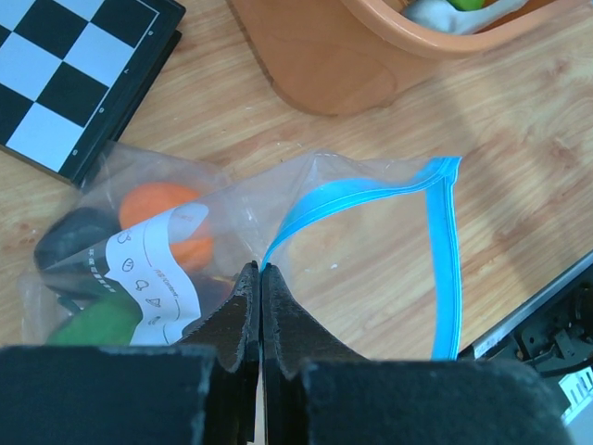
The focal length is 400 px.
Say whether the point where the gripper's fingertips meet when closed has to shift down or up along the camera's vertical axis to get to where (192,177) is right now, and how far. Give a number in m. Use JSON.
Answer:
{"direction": "up", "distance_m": 0.055}

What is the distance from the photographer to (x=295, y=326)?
9.1cm

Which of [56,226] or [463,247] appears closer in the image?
[56,226]

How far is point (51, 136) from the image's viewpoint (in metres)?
0.258

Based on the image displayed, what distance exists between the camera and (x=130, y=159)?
1.010 feet

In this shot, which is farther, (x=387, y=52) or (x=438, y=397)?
(x=387, y=52)

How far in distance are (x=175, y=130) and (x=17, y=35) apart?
12.4cm

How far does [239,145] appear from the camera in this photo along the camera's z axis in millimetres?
344

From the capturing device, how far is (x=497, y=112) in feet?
1.495

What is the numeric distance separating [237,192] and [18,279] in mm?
173

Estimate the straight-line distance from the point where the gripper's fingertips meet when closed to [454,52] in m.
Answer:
0.167

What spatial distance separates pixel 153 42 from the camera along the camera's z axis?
29.0 cm

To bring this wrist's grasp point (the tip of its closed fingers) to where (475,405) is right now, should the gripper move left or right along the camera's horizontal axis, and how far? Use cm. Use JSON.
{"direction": "right", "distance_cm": 2.8}

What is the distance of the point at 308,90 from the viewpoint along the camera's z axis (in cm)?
32.4

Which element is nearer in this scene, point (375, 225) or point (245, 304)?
point (245, 304)

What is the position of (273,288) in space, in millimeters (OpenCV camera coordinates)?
(-7, 19, 117)

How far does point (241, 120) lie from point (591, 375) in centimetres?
46.7

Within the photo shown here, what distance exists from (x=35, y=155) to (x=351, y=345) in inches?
11.50

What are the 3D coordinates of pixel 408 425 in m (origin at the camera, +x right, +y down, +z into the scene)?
(0.009, 0.016, 0.032)

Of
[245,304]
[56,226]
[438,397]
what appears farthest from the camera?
[56,226]

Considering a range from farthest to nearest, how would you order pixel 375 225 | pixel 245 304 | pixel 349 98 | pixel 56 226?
1. pixel 375 225
2. pixel 349 98
3. pixel 56 226
4. pixel 245 304

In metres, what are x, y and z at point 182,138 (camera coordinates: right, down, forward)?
(-0.095, -0.070, 0.327)

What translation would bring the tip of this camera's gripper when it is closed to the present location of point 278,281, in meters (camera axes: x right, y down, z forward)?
(0.007, 0.000, -0.021)

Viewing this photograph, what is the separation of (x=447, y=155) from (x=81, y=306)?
36.4 cm

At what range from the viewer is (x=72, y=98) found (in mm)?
265

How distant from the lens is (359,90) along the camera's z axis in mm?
295

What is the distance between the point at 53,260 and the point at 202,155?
14.0 cm
